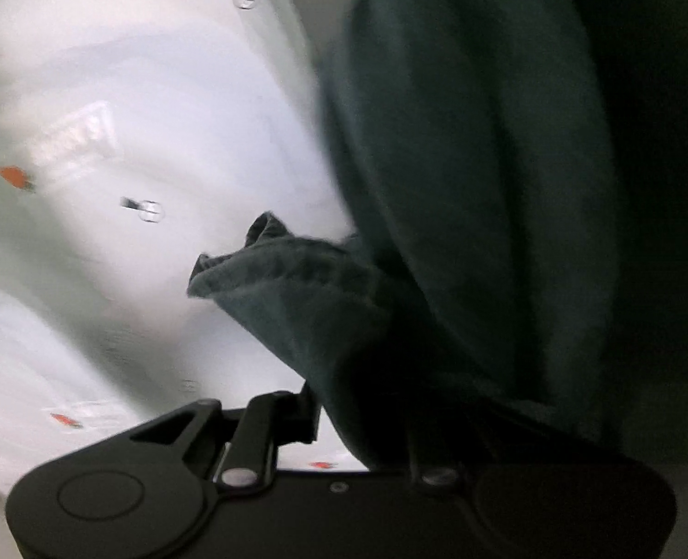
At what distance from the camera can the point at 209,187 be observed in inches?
15.45

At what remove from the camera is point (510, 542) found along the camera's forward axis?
34mm

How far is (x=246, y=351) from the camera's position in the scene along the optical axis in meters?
0.52

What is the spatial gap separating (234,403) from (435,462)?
583 mm

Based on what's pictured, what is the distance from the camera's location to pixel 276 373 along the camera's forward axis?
0.56 metres

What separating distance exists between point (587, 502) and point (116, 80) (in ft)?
1.58

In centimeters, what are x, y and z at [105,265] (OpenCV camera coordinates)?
(-32.6, -2.2, 38.3)

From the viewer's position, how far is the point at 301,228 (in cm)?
46.8

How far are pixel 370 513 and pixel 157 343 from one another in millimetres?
513

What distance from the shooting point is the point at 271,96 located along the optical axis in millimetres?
369

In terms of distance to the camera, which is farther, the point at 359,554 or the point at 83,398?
the point at 83,398

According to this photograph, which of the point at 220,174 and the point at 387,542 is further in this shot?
the point at 220,174

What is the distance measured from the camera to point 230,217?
1.379ft

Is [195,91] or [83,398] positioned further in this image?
[83,398]

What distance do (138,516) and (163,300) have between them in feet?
1.50

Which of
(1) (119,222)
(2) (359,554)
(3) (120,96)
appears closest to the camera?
(2) (359,554)

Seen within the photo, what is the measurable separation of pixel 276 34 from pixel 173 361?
497 millimetres

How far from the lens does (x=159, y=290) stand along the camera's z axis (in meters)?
0.43

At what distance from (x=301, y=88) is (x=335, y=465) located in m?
0.79

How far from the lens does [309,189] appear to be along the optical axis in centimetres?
44.8

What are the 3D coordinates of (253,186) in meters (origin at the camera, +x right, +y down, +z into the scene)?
(-0.115, -0.120, 0.415)

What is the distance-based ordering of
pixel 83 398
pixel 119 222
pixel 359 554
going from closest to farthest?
pixel 359 554, pixel 119 222, pixel 83 398

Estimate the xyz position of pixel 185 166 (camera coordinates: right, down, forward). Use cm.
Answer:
(-19.4, -13.9, 36.9)
